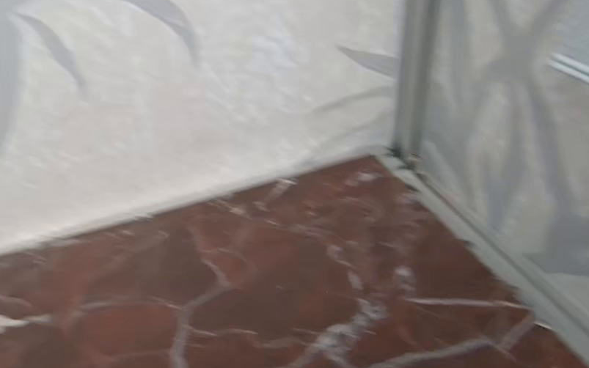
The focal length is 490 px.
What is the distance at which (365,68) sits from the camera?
0.613 meters

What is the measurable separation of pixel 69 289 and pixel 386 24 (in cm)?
43.3

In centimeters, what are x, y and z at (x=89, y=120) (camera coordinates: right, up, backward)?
(-22.2, 6.4, -50.7)

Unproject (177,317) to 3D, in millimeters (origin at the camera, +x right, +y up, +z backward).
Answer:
(-104, -111, -421)

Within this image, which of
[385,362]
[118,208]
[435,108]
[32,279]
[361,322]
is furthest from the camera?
[435,108]

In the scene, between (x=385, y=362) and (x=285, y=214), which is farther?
(x=285, y=214)

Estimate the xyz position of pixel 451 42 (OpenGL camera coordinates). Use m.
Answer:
(0.153, 0.134, -0.572)

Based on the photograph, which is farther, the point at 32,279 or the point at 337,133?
the point at 337,133

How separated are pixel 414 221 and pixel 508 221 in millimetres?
101

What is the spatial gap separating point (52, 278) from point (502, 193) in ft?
1.506

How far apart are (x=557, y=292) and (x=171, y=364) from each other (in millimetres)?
354

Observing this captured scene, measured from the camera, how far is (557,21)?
46.0 centimetres

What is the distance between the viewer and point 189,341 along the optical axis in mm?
399

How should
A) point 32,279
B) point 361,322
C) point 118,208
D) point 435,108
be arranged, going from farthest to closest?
point 435,108 > point 118,208 > point 32,279 > point 361,322

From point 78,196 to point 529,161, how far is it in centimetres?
45.8

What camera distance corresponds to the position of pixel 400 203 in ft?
1.769

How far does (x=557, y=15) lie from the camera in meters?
0.458

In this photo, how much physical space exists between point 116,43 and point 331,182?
0.269m

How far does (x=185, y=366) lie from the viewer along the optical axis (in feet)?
1.246

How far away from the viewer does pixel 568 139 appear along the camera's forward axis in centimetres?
47.2

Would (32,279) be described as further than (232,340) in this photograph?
Yes

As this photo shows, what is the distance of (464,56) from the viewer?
0.561 metres

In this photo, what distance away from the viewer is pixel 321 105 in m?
0.615
